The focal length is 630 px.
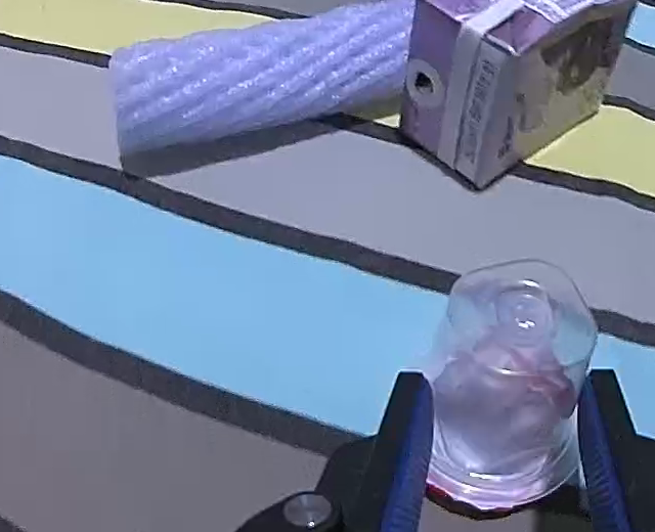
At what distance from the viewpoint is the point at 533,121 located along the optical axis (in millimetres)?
177

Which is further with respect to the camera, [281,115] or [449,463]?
[281,115]

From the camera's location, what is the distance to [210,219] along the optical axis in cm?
17.5

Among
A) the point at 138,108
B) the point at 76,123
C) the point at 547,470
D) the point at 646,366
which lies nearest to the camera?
the point at 547,470

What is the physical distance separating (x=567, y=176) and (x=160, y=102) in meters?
0.126

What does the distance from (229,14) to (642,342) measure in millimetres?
197

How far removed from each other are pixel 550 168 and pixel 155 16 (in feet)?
0.554

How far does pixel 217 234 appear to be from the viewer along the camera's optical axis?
0.172 m

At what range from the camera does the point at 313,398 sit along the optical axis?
14.3cm

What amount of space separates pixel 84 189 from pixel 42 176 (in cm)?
1.8

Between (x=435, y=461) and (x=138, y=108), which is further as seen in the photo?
(x=138, y=108)

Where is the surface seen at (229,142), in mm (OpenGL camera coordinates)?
(-31, 37, -194)

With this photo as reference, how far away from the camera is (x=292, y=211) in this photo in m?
0.177

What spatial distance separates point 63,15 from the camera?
9.56 inches

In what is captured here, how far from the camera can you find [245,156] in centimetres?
19.1

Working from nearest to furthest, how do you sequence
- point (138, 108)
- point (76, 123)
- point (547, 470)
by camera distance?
1. point (547, 470)
2. point (138, 108)
3. point (76, 123)

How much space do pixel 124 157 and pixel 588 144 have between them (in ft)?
0.503

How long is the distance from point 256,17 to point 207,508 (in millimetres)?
187

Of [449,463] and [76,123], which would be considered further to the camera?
[76,123]

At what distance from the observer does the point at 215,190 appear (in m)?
0.182

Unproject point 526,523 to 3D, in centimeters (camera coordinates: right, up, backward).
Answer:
(4.0, -5.6, -12.3)

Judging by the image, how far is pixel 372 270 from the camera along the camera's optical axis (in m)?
0.165

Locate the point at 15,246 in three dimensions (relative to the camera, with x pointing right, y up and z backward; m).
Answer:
(-0.092, 0.004, -0.168)
